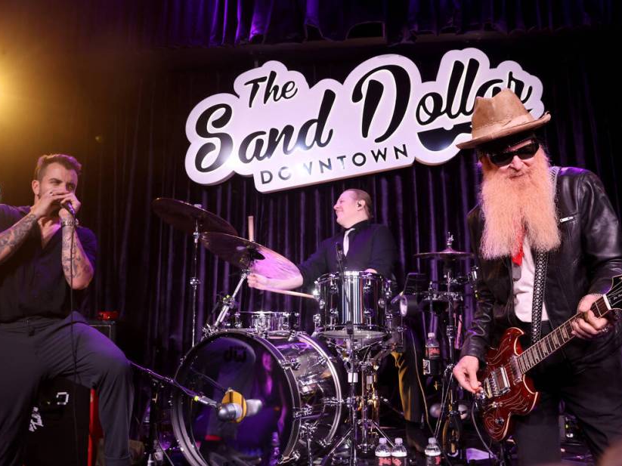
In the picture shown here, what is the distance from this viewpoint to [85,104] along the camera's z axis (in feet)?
23.2

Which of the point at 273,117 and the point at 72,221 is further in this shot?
the point at 273,117

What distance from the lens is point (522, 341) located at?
2.38 meters

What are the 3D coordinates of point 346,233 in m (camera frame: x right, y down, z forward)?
(0.38, 0.00, 5.88)

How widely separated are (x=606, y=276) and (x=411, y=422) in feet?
10.9

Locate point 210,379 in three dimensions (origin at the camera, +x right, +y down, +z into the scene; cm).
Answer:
(-82, 120, 458)

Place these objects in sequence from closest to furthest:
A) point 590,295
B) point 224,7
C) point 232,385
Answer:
point 590,295 → point 232,385 → point 224,7

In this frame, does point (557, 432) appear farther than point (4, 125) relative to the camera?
No

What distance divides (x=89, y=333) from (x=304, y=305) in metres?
3.04

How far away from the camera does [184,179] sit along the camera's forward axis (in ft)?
22.4

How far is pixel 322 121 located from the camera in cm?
654

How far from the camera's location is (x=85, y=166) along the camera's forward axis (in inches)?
274

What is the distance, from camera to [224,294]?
202 inches

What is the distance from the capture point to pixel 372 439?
4837 mm

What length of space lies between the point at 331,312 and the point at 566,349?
96.7 inches

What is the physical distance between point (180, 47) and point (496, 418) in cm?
541

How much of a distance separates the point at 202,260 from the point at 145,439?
2.13 meters

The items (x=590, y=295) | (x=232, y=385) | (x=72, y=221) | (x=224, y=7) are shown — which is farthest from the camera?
(x=224, y=7)

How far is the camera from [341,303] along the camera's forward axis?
4.43 m

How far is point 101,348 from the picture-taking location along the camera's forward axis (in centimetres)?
352

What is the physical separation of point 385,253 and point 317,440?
1.96 meters

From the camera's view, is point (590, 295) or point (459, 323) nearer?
point (590, 295)

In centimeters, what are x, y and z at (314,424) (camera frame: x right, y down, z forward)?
(2, 144, 418)
